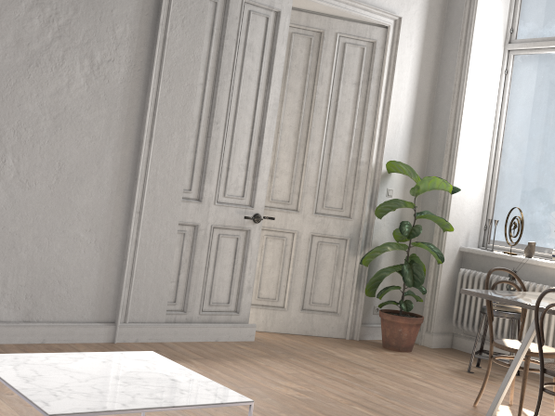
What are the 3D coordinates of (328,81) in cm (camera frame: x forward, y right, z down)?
(719, 45, -111)

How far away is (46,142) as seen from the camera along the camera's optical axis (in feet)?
18.2

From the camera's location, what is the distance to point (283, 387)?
527cm

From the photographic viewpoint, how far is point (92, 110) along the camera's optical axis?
225 inches

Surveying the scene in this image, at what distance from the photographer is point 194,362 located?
565 cm

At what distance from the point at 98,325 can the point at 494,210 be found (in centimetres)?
385

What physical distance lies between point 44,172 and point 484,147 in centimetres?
411

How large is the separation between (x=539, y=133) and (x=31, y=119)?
174 inches

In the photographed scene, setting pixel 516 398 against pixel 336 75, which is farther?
pixel 336 75

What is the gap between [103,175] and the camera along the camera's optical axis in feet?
19.0

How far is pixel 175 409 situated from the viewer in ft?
10.2

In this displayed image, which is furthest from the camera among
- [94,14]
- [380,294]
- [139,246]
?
[380,294]

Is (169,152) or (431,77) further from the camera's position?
(431,77)

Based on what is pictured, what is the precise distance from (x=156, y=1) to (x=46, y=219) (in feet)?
5.68

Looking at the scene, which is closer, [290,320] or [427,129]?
[290,320]

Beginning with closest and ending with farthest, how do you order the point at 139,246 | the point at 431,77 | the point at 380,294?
the point at 139,246 < the point at 380,294 < the point at 431,77

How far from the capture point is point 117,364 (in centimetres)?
364

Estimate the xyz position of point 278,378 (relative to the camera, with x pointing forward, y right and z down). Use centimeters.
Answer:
(551, 1, 113)

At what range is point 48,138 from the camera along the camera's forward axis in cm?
554

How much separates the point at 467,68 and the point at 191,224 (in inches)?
118

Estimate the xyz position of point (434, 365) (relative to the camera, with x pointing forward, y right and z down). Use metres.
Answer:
(6.67, 1.27, 1.27)

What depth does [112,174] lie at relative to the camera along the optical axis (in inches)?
230

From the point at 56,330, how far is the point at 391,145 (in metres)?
3.40
